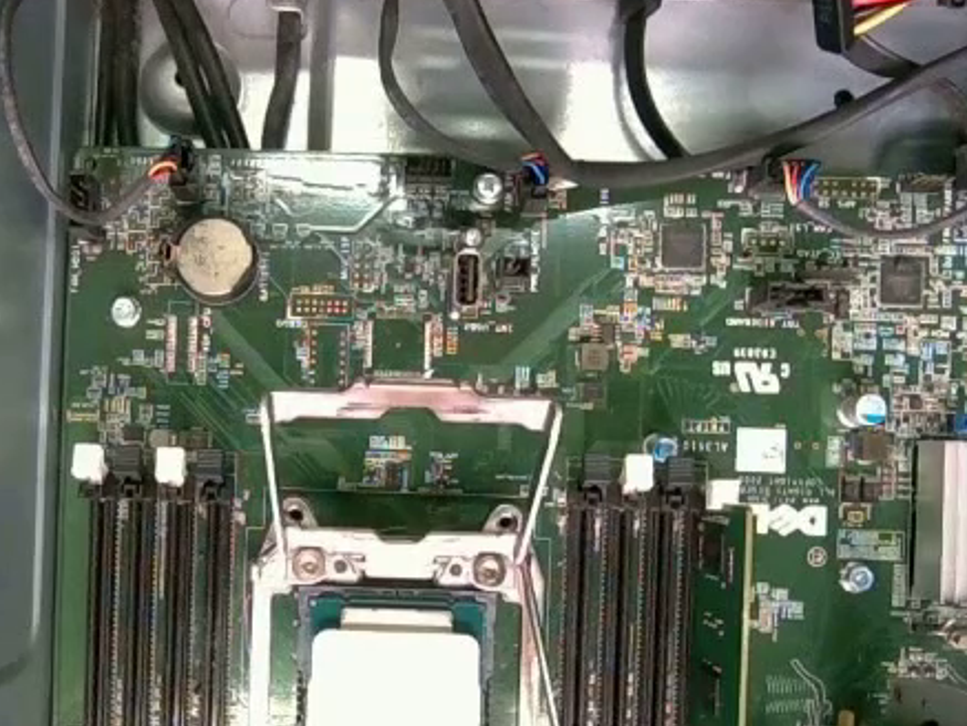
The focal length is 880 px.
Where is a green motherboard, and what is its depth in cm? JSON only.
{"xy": [693, 337], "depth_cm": 23.0}
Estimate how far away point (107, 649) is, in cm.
22.8
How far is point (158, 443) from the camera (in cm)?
23.0
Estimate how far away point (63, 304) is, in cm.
23.3
